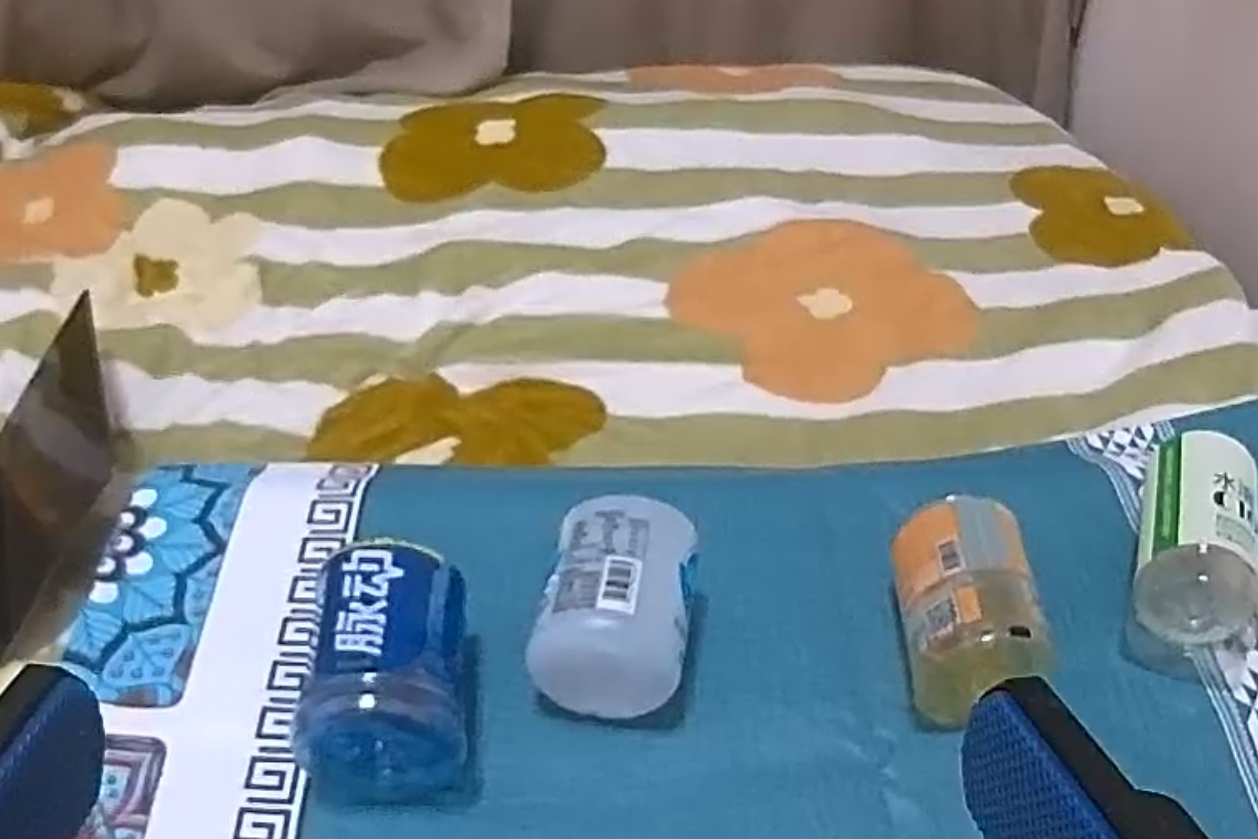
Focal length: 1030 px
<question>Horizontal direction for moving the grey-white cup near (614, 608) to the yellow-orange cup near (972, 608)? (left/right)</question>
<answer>Right.</answer>
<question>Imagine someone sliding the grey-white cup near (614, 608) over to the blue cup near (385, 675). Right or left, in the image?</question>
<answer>Left.</answer>
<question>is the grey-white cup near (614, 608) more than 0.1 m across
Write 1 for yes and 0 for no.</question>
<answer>0</answer>
